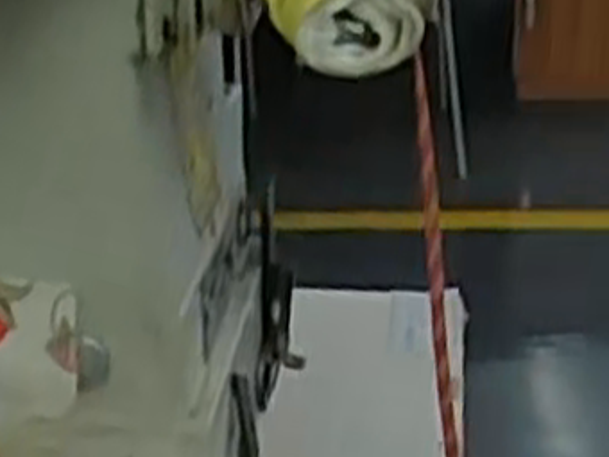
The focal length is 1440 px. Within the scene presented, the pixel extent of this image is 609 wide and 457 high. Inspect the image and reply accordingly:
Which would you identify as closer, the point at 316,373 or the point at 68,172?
the point at 68,172

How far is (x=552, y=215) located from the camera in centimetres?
293.6

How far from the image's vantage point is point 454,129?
9.537 ft

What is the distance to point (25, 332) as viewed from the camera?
0.388 meters

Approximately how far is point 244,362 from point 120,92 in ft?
0.517

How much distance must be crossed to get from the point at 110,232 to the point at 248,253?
0.383 ft

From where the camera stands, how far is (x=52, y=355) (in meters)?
0.390

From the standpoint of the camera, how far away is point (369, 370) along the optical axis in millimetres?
841

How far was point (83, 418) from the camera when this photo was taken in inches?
15.59

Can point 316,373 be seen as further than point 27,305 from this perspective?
Yes

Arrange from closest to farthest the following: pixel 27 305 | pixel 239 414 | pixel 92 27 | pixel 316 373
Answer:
pixel 92 27, pixel 27 305, pixel 239 414, pixel 316 373

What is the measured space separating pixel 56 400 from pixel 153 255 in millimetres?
49

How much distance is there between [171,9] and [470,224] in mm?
2537

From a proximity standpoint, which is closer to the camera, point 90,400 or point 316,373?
point 90,400

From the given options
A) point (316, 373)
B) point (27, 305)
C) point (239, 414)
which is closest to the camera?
point (27, 305)

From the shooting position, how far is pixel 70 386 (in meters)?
0.394

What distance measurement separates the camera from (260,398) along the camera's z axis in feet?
1.659

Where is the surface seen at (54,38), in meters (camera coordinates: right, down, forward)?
(-0.060, -0.046, 0.348)

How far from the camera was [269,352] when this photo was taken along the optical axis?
1.666 ft

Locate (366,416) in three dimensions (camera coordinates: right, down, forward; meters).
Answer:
(0.034, 0.104, 0.791)

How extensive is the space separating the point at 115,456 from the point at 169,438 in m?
0.015

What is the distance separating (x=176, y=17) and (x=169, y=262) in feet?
0.223

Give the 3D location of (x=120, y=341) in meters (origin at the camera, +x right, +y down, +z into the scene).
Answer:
(-0.050, 0.031, 0.391)
